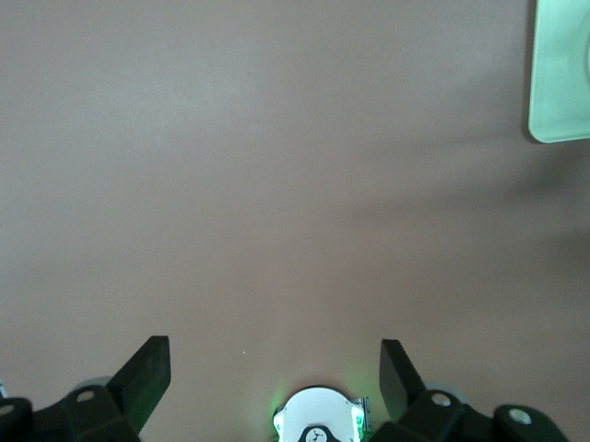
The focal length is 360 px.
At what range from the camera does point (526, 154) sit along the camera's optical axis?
0.584 metres

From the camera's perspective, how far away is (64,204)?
0.621 m

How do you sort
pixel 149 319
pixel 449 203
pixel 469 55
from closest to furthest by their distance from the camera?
pixel 469 55
pixel 449 203
pixel 149 319

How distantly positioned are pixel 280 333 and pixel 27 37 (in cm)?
64.4

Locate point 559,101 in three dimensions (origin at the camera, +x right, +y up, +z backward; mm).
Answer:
(411, 194, -557)

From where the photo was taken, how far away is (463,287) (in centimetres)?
65.5

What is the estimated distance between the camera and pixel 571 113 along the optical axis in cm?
56.2

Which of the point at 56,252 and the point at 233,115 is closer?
the point at 233,115

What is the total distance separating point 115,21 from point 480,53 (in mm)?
557

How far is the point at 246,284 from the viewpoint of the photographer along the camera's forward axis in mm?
662

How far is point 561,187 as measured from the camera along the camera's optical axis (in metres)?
0.599

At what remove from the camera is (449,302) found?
0.664 m

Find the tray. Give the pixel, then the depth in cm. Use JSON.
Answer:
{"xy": [562, 74], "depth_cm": 54.7}

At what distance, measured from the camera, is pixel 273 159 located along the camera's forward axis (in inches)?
23.36

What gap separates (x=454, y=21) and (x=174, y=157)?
19.02 inches

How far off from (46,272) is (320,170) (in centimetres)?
54.0

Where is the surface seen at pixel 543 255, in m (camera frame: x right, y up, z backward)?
(0.440, -0.055, -0.634)

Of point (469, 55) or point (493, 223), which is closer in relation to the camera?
point (469, 55)
